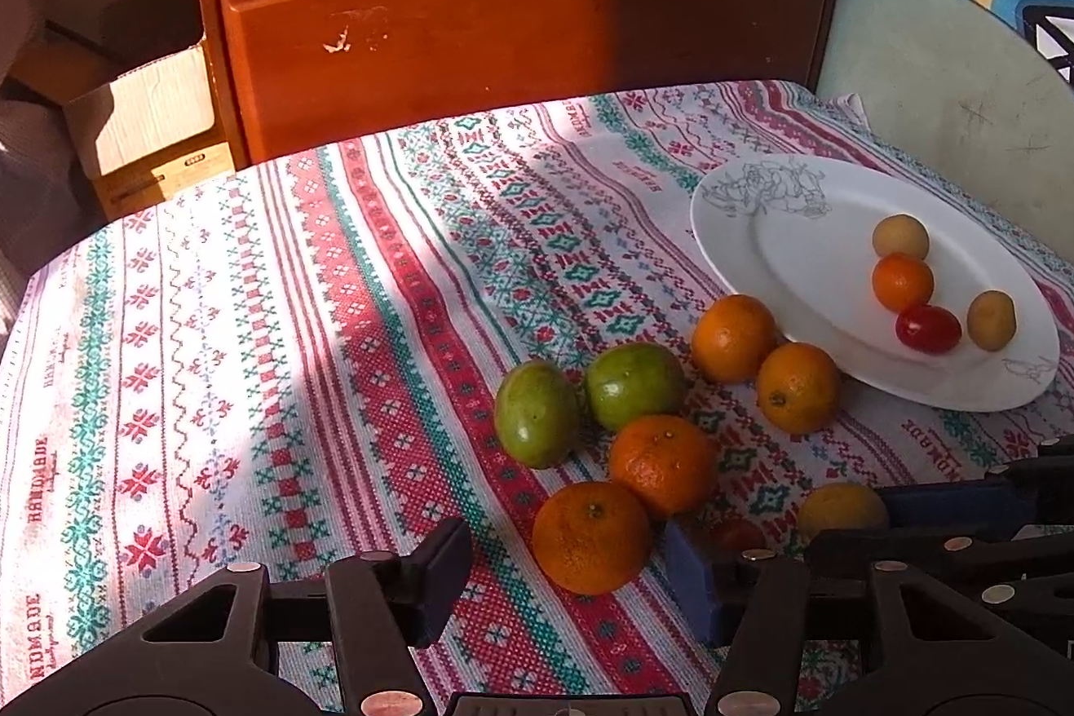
A gripper closing on the orange @ column 591, row 541 needs an opening of about 3.2 centimeters.
Comparing how far the white plate @ column 785, row 229 and the patterned cloth @ column 265, row 369 are from the camera, the nearer is the patterned cloth.
